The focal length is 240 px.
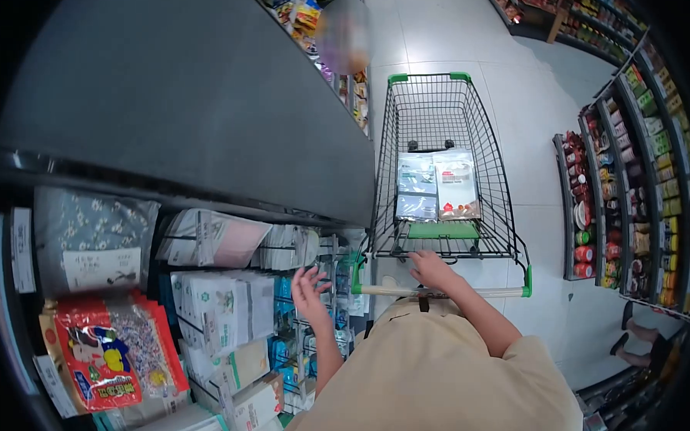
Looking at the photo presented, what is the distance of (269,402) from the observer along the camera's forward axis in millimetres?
595

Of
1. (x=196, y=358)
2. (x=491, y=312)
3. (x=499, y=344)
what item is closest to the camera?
(x=499, y=344)

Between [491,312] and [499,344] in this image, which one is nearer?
[499,344]

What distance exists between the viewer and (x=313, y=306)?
1.574 feet

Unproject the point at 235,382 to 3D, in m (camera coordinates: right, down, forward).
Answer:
(-0.328, 0.490, 0.513)

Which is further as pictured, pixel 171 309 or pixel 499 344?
pixel 171 309

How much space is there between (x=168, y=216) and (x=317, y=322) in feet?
1.61

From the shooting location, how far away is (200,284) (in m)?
0.44

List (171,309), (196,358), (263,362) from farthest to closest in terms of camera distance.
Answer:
1. (263,362)
2. (171,309)
3. (196,358)

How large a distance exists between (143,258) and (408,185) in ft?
3.42

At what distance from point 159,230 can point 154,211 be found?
301 millimetres

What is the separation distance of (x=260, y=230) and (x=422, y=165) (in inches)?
31.03

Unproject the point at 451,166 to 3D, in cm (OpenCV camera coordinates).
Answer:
(50.6, -24.0, 103.0)

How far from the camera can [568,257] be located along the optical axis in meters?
1.03

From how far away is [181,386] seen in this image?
0.26m

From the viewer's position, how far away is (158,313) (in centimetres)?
28.6

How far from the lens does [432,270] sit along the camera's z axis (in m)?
0.51

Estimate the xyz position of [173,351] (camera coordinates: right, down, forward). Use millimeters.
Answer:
(-303, 233, 279)

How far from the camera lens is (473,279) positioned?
144.4 centimetres

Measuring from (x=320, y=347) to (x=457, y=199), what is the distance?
87.6 cm

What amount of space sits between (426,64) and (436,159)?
125.0 cm

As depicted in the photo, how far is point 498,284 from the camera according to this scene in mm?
1321
